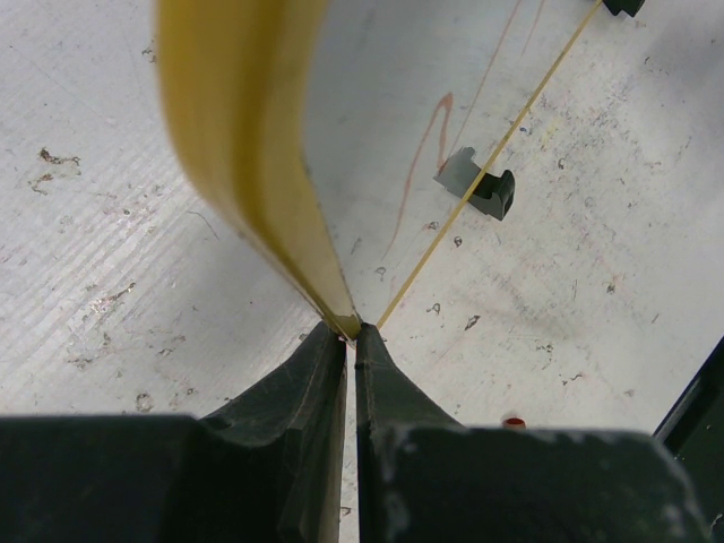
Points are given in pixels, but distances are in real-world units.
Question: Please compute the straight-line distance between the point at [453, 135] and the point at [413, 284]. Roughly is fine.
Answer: 3 inches

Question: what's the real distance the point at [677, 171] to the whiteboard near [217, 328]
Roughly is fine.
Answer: 11 inches

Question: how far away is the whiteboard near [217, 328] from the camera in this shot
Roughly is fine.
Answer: 9 inches

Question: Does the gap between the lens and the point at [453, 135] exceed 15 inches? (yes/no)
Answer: No

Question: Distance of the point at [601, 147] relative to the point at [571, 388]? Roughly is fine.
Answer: 6 inches

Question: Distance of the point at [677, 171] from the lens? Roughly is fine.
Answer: 12 inches

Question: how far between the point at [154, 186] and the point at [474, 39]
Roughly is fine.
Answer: 7 inches

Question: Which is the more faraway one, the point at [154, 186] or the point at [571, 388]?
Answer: The point at [571, 388]

